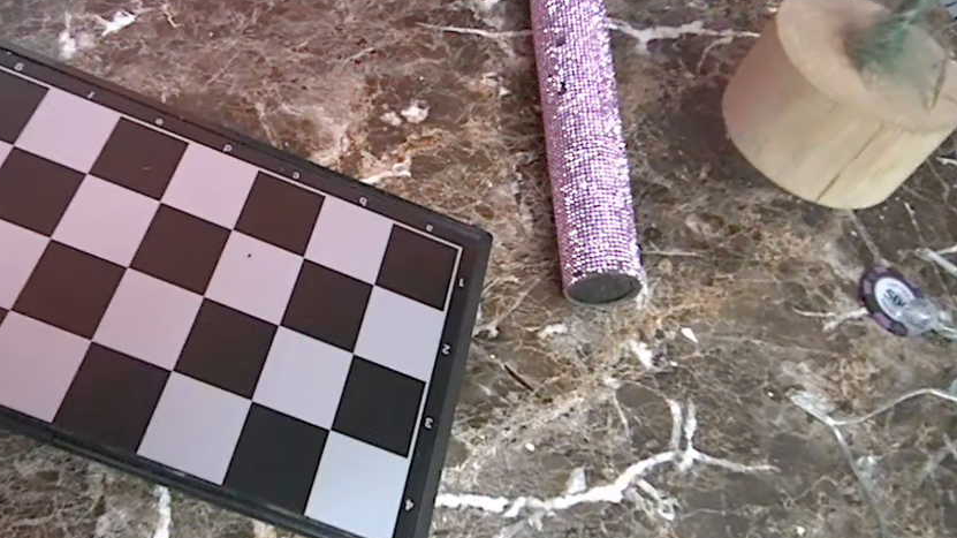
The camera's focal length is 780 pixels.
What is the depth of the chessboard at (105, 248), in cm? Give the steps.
Physical size ≈ 14.4 cm
Edge pixels: (35, 436), (159, 106)
Apparent size = sqrt((159 - 35)^2 + (436 - 106)^2) = 353 px
Depth = focal length * physical size / apparent size = 780 * 14.4 / 353 = 31.8 cm
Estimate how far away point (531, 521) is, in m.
0.328
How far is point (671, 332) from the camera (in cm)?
38.9
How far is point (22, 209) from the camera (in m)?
0.308
